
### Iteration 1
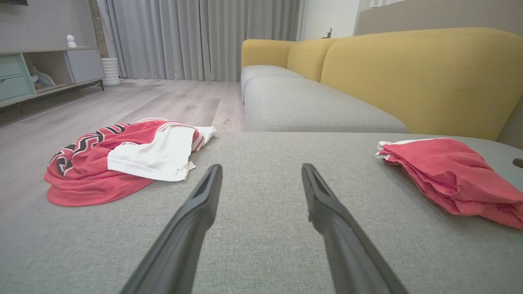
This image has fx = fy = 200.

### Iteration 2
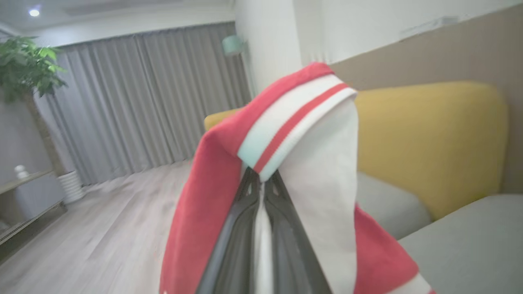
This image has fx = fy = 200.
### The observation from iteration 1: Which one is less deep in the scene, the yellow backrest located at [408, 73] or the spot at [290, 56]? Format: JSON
{"estimate": "yellow backrest located at [408, 73]"}

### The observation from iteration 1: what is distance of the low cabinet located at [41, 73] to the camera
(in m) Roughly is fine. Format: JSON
{"estimate_m": 1.77}

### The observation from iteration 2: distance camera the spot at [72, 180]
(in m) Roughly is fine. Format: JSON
{"estimate_m": 2.43}

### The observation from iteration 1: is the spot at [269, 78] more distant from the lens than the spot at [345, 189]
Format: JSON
{"estimate": true}

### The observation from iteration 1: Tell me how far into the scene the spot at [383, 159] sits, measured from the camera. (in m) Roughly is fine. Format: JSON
{"estimate_m": 0.34}

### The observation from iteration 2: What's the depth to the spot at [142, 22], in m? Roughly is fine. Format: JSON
{"estimate_m": 2.93}

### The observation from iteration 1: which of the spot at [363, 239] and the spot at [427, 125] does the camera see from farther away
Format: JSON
{"estimate": "spot at [427, 125]"}

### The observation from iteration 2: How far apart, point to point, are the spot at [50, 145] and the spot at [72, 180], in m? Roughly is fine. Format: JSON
{"estimate_m": 0.51}

